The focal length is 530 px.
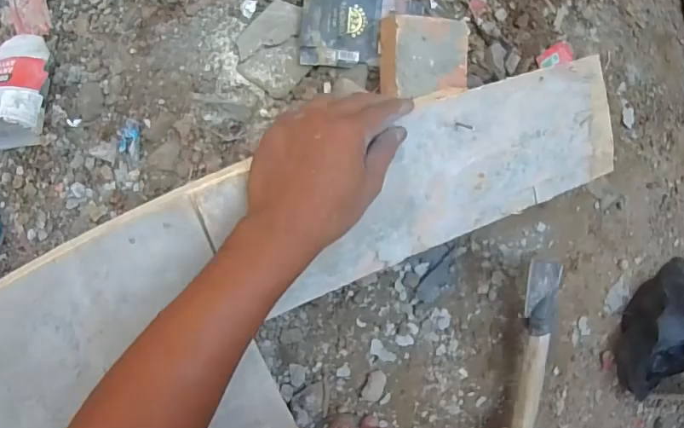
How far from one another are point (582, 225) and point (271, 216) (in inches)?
16.21

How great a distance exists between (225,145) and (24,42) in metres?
0.228

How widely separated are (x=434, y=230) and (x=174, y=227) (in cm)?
21.9

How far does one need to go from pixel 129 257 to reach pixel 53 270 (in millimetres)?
64

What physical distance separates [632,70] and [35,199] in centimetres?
74.2

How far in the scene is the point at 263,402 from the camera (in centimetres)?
43.6

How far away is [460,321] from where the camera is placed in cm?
55.7

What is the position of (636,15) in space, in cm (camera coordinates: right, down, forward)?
(41.6, -30.5, 63.8)

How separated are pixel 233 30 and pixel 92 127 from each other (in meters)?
0.164

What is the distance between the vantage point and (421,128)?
17.16 inches

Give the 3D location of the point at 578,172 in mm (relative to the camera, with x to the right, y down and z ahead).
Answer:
(235, -47, 489)

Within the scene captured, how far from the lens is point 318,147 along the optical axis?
1.184ft

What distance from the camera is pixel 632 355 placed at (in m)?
0.545

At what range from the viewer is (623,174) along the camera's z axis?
61.6 centimetres

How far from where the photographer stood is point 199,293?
328 mm

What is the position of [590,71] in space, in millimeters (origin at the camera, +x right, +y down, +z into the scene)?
(242, -149, 467)

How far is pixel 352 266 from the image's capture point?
440mm

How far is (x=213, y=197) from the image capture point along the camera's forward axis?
1.305ft
